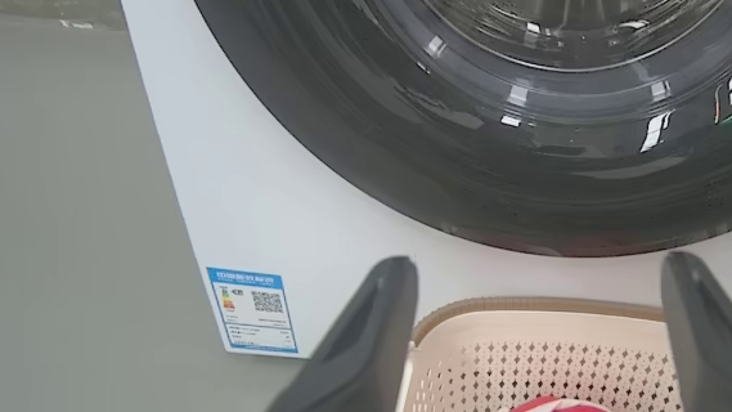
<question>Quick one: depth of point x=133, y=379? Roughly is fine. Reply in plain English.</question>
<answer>By my estimate, point x=133, y=379 is 65 centimeters from the camera.</answer>
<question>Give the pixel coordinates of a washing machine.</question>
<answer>x=229, y=211</answer>
